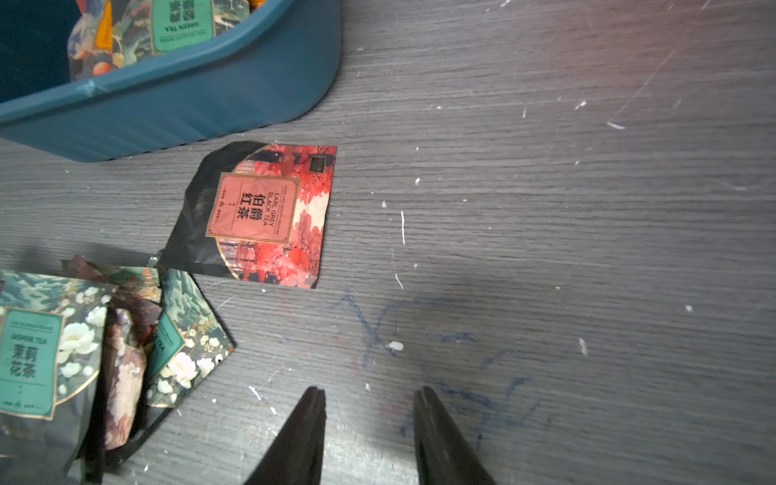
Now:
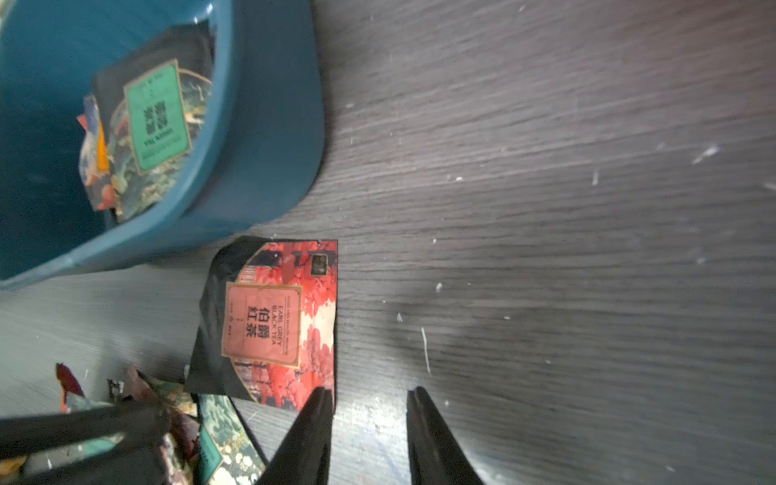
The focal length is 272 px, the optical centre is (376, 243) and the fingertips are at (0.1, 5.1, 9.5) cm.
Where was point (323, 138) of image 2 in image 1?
[336, 67]
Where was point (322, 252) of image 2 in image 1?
[321, 155]
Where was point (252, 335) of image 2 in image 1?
[243, 217]
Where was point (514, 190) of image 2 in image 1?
[475, 117]
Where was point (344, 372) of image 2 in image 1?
[329, 251]
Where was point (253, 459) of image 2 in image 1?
[220, 340]
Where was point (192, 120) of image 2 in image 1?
[220, 22]
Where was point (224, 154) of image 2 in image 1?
[281, 21]
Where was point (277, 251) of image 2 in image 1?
[278, 152]
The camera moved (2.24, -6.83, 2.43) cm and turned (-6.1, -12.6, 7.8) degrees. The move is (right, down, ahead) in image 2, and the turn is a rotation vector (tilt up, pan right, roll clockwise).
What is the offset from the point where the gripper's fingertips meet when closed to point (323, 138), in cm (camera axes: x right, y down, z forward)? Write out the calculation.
Same point in image 1: (336, 67)
Lens distortion: small
Without the rotation = (336, 67) rotated by (6.1, 12.6, -7.8) degrees = (368, 30)
Parallax in y = 30 − 138 = -108 px
Pixels from centre = 30 − 243 = -213 px
Depth = (focal length × move down − pixels from centre × move ahead) ÷ parallax = (272 × (-6.83) − (-213) × 2.43) ÷ (-108) = (-1857.76 − (-517.59)) ÷ (-108) = -1340.17 ÷ (-108) = 12.4 cm
Right of the camera ≈ -2.4 cm
Down from the camera ≈ -4.5 cm
Offset = (right, down, depth) − fingertips = (-2.4, -4.5, 12.4) − (0.1, 5.1, 9.5) = (-2.5, -9.6, 2.9) cm
Between the fingers? no
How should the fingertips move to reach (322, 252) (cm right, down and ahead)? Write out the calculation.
Same point in image 1: (321, 155)
Lens distortion: small
Without the rotation = (321, 155) rotated by (6.1, 12.6, -7.8) degrees = (367, 129)
Parallax in y = 129 − 252 = -123 px
Pixels from centre = 129 − 243 = -114 px
Depth = (focal length × move down − pixels from centre × move ahead) ÷ parallax = (272 × (-6.83) − (-114) × 2.43) ÷ (-123) = (-1857.76 − (-277.02)) ÷ (-123) = -1580.74 ÷ (-123) = 12.9 cm
Right of the camera = (x − centre x) × depth ÷ focal length = (322 − 376) × 12.9 ÷ 272 = -2.6 cm
Down from the camera = (y − centre y) × depth ÷ focal length = (252 − 243) × 12.9 ÷ 272 = 0.4 cm
Offset = (right, down, depth) − fingertips = (-2.6, 0.4, 12.9) − (0.1, 5.1, 9.5) = (-2.7, -4.7, 3.4) cm
Between the fingers? no
